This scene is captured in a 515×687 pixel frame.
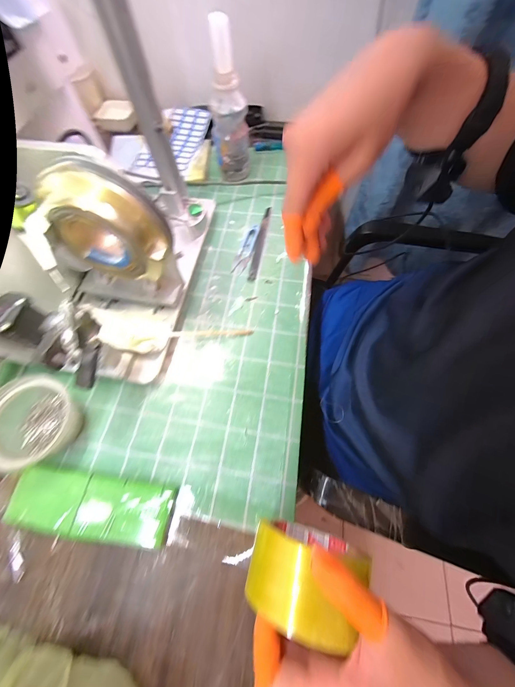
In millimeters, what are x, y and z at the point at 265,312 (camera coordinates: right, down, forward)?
(13, -47, 383)

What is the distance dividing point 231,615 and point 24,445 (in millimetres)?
299

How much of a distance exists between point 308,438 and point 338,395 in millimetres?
215

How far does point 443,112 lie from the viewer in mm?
216

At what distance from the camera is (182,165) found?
51.9cm

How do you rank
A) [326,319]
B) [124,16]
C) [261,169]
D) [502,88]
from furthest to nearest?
[261,169]
[326,319]
[124,16]
[502,88]

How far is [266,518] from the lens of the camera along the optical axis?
10.74 inches

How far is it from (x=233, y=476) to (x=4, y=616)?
26.0 cm

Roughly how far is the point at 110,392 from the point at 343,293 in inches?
15.79

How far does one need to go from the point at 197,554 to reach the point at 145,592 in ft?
0.190

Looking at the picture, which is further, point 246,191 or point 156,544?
point 246,191

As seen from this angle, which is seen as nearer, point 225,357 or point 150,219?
point 150,219

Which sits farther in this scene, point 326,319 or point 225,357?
point 326,319

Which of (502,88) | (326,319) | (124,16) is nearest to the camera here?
(502,88)

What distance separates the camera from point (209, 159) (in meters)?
0.542

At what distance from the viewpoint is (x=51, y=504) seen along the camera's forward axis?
280 millimetres

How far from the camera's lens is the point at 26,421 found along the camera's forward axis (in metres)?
0.316

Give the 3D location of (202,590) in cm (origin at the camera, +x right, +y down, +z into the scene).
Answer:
(-5.6, 25.2, 25.6)

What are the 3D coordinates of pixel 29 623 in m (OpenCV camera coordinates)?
(-0.232, 0.285, 0.255)

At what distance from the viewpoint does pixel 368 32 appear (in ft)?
1.487

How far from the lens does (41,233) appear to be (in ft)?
0.740

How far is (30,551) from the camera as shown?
275 millimetres

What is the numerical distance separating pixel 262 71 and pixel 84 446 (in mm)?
780
